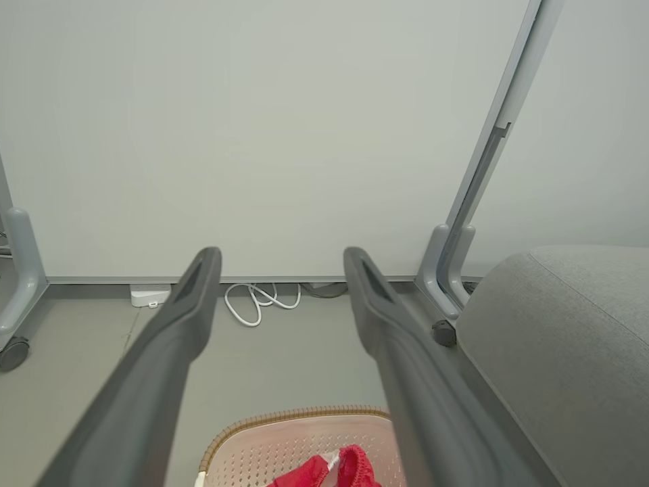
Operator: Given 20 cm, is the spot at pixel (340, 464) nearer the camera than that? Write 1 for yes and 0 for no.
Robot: 0
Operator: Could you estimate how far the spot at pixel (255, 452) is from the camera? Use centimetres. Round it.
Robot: 44 cm or so.
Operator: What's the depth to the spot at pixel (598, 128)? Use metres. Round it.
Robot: 0.83 m.
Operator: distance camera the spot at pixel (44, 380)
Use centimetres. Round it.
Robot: I'd estimate 56 cm.
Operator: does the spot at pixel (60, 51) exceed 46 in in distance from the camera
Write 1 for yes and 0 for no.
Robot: 0
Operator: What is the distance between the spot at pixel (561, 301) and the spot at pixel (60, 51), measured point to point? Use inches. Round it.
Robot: Best guess: 35 in.
